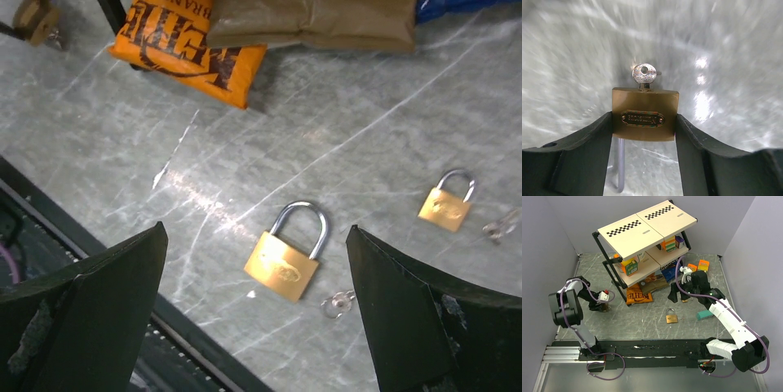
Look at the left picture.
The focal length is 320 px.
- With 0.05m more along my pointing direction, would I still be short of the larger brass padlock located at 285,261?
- yes
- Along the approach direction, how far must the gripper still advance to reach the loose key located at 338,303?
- 0.045m
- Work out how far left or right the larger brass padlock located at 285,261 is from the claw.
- right by 0.024m
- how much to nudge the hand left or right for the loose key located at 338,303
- right by 0.079m
